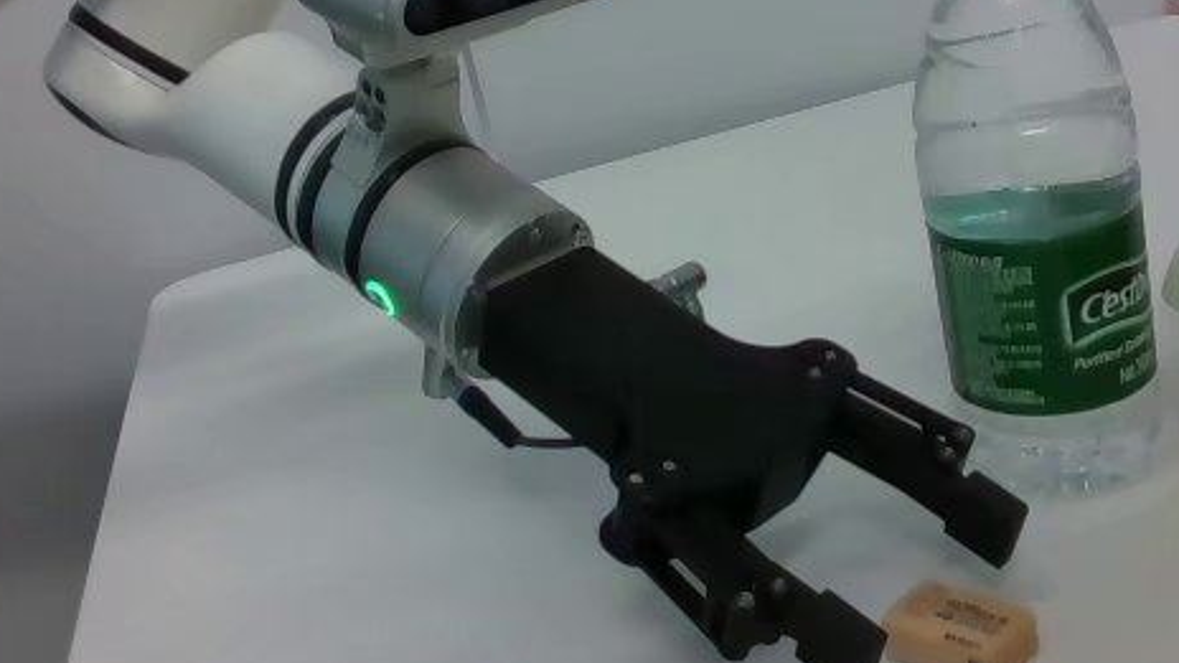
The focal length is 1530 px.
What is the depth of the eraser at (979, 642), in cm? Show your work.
Actual span: about 3.6 cm
Opposite edges: (892, 608), (1029, 661)
Span in pixels = sqrt((1029 - 892)^2 + (661 - 608)^2) = 147 px
Depth = focal length * actual span / span in pixels = 1530 * 3.6 / 147 = 37.5 cm
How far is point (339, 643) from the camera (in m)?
0.45
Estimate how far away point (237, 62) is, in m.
0.48
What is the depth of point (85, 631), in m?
0.49
